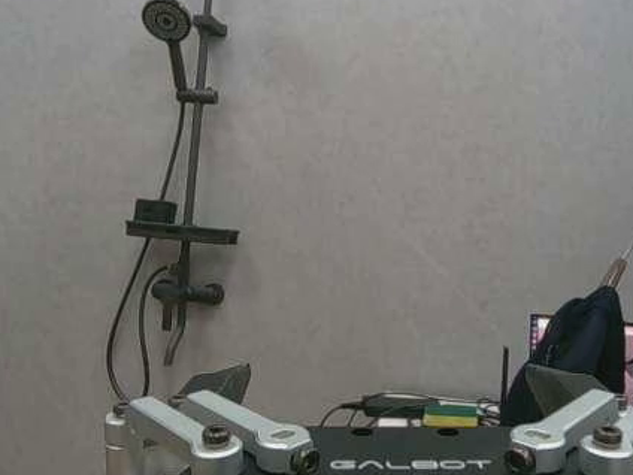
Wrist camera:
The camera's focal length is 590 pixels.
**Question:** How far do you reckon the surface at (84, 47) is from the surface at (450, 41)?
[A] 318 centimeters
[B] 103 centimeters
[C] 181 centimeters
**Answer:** [B]

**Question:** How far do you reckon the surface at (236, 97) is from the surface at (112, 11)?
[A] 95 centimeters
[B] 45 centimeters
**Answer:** [B]

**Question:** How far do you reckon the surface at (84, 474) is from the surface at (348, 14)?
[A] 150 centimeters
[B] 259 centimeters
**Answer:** [A]

